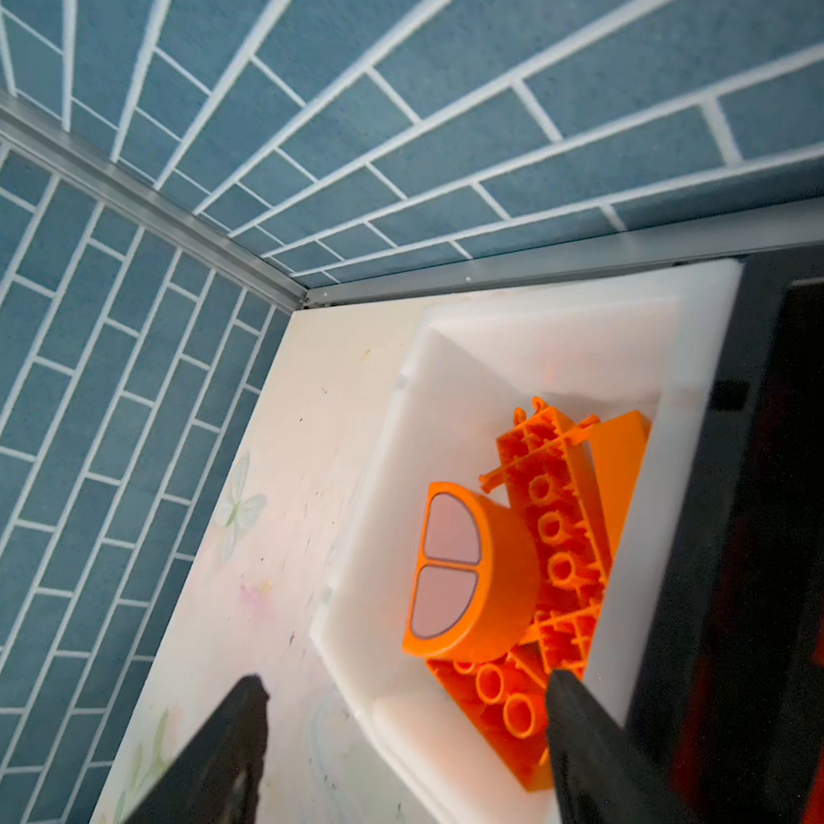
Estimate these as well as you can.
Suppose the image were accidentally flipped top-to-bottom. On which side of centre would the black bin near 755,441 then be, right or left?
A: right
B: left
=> A
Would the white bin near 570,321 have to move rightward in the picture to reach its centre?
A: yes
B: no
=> B
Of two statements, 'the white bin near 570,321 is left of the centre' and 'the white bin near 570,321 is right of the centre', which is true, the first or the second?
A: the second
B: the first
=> A
